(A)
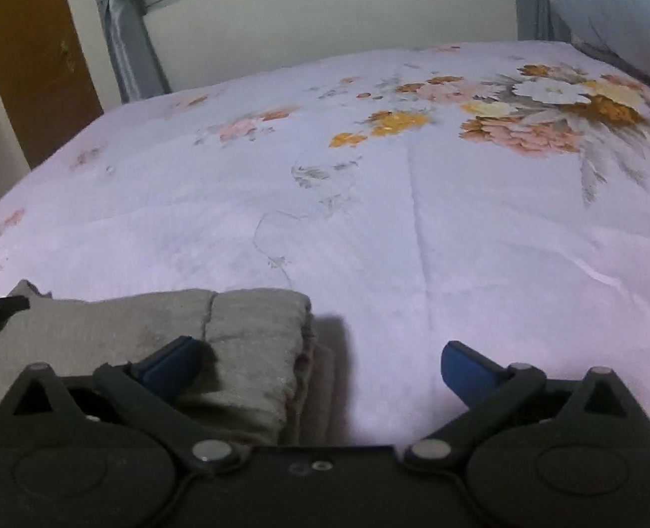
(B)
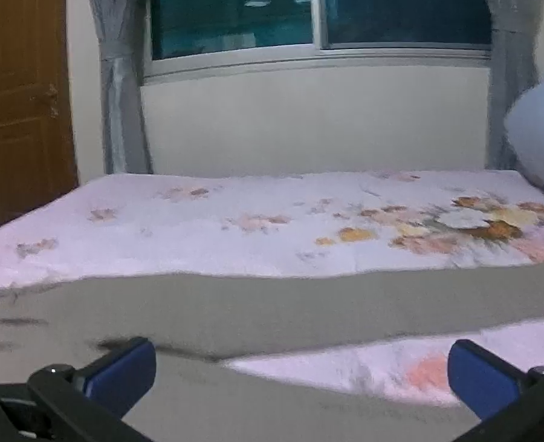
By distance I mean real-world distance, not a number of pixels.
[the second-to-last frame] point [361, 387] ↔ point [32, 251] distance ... 44.0 cm.
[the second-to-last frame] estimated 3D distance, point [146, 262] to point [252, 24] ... 139.7 cm.
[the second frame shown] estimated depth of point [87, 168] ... 210.1 cm.
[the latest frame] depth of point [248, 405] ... 38.1 cm.
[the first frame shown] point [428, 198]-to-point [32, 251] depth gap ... 10.9 cm.
